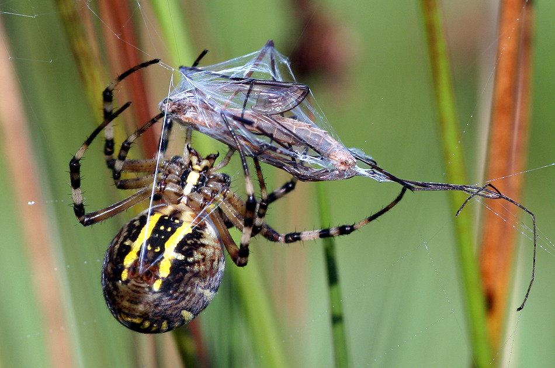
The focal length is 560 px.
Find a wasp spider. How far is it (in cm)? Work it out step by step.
Location: (177, 226)
Edge pixels: (72, 191), (366, 224)
Span in the image = sqrt((366 - 72)**2 + (224 - 191)**2) = 296 px
Physical span ~ 2.8 cm
Distance from the camera = focal length * physical span / span in the image = 560 * 2.8 / 296 = 5.3 cm
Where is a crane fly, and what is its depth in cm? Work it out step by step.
Location: (284, 125)
Edge pixels: (182, 78), (536, 239)
Span in the image = sqrt((536 - 182)**2 + (239 - 78)**2) = 389 px
Physical span ~ 3.4 cm
Distance from the camera = focal length * physical span / span in the image = 560 * 3.4 / 389 = 4.9 cm
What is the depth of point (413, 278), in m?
0.057
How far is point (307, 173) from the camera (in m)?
0.049
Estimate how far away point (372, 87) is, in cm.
6.1
